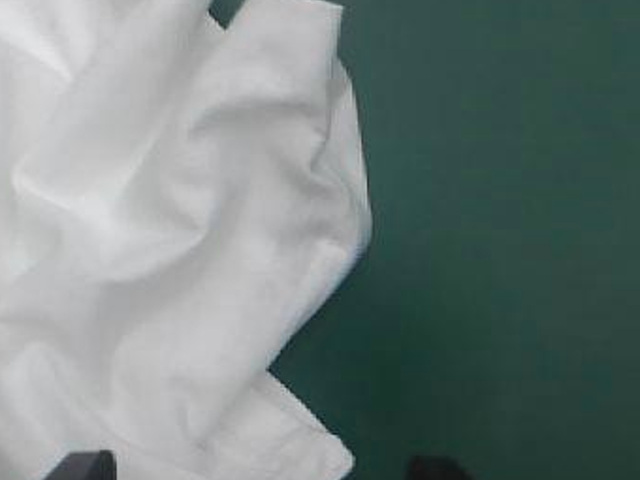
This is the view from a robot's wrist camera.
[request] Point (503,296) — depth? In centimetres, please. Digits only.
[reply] 28.3
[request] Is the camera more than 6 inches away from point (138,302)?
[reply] yep
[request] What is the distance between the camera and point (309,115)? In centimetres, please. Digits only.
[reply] 28.7
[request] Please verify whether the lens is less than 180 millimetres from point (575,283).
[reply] nope
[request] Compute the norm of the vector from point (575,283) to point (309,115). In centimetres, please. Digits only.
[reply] 9.4
